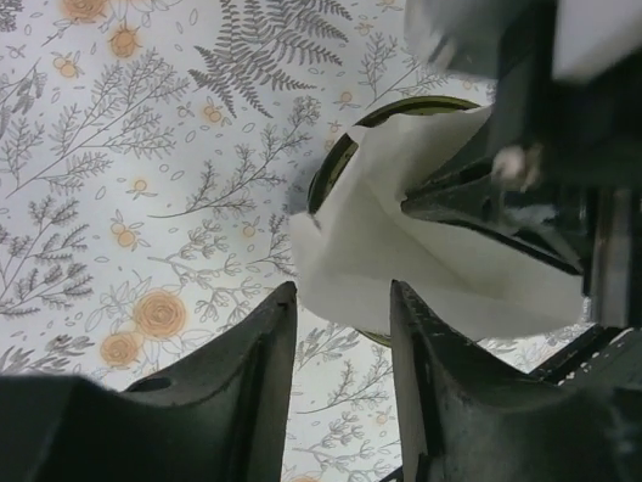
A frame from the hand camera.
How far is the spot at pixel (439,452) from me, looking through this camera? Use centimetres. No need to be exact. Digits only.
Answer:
7
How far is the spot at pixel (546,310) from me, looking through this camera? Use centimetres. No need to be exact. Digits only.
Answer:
20
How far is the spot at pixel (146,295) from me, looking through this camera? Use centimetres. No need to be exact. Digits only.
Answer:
38
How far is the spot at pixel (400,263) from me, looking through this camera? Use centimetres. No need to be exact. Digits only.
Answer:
22
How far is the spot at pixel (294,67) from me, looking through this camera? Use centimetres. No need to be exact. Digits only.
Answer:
38
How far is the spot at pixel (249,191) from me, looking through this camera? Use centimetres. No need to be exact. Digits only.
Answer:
39
